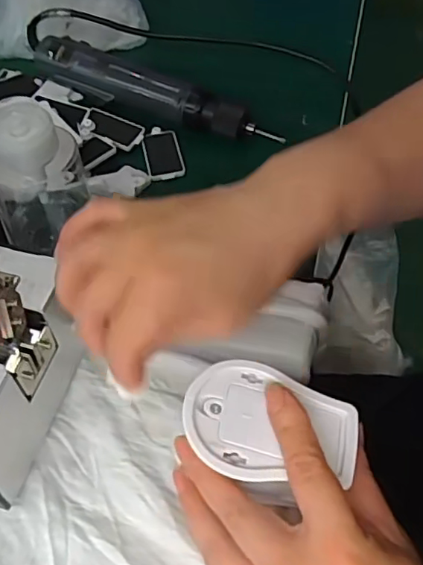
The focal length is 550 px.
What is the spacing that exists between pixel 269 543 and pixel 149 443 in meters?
0.102

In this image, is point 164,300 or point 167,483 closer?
point 164,300

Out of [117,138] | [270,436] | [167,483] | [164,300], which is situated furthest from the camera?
[117,138]

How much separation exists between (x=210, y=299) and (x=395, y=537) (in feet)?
0.472

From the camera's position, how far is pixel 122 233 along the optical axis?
27.7 centimetres

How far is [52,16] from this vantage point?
21.37 inches

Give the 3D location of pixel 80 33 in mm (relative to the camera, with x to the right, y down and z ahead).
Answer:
(-141, -269, 570)

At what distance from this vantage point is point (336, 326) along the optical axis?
0.912m

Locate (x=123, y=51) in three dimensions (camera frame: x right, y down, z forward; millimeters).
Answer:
(-99, -259, 594)

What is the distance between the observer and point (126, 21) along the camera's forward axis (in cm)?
59.1

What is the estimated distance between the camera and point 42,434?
0.342 metres

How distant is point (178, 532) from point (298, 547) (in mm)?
78

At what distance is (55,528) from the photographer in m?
0.310

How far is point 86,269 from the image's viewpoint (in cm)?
28.0

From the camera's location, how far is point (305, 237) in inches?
11.01

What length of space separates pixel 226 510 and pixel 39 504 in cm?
11.5

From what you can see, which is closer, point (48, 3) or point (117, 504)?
point (117, 504)

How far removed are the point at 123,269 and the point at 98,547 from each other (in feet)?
0.511

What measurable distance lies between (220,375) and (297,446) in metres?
0.056

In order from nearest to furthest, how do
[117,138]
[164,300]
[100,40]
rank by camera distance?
[164,300] → [117,138] → [100,40]

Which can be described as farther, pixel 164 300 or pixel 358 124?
pixel 358 124

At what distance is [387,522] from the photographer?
0.920 feet

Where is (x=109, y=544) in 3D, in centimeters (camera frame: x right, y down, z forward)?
(-5.6, 14.1, 30.4)
